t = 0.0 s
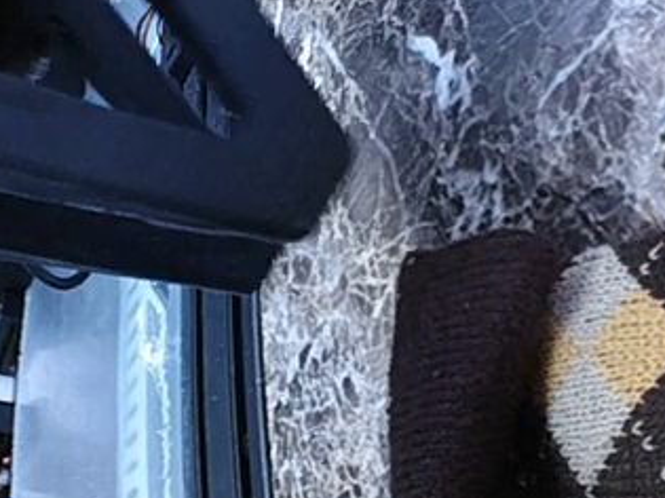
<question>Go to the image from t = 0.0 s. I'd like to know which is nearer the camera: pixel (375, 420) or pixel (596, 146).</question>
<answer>pixel (596, 146)</answer>
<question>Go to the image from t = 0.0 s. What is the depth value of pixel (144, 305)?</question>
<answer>11.0 inches</answer>
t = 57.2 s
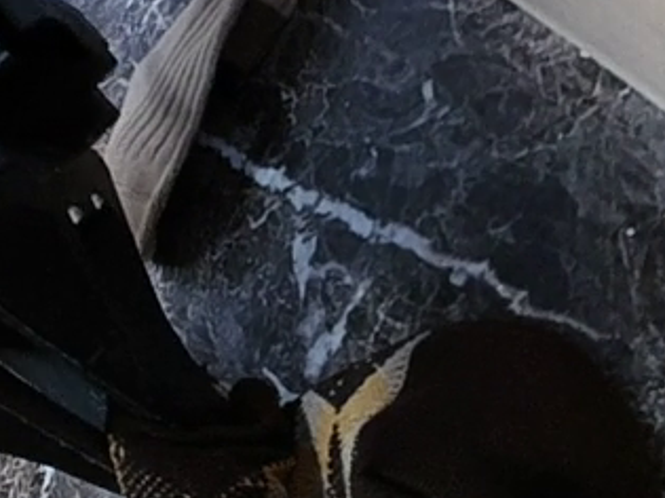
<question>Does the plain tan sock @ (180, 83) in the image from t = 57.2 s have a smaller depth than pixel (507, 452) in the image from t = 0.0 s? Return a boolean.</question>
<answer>false</answer>
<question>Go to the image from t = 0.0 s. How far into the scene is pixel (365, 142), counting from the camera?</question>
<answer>6.4 inches</answer>
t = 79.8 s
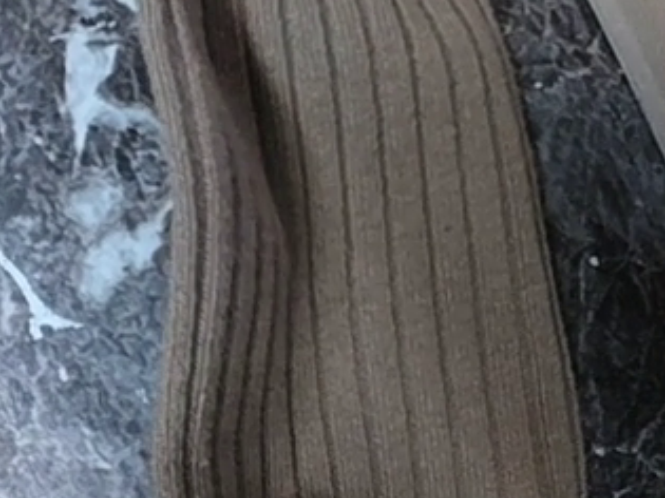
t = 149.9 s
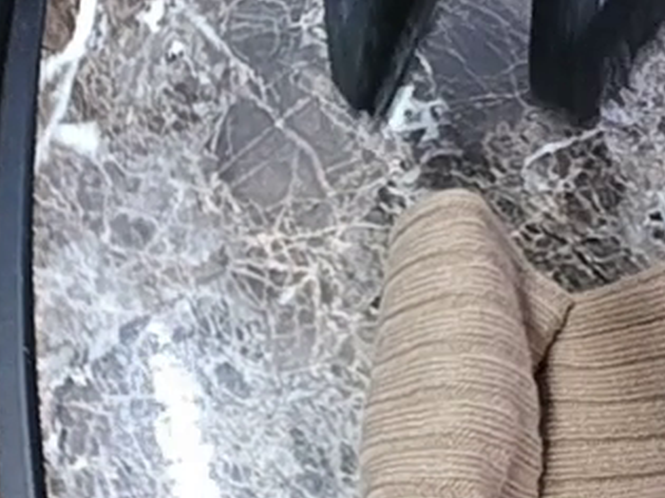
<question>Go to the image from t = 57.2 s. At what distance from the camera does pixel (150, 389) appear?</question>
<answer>5.5 inches</answer>
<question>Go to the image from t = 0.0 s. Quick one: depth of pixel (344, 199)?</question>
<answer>6.5 inches</answer>
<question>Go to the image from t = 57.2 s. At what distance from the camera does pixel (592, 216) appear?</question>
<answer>5.5 inches</answer>
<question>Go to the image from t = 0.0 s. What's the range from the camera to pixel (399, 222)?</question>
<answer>5.7 inches</answer>
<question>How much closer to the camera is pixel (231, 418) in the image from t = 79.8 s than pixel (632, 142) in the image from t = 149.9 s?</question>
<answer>1.4 inches</answer>
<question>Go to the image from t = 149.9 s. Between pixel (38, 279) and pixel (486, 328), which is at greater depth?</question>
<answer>pixel (38, 279)</answer>
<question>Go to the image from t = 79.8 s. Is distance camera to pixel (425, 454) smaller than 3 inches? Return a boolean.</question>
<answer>false</answer>
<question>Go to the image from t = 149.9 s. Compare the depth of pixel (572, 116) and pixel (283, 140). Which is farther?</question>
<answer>pixel (283, 140)</answer>
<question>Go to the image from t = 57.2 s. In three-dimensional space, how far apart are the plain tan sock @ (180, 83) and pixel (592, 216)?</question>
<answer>5.8 inches</answer>
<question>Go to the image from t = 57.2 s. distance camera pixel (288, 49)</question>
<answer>9.8 inches</answer>
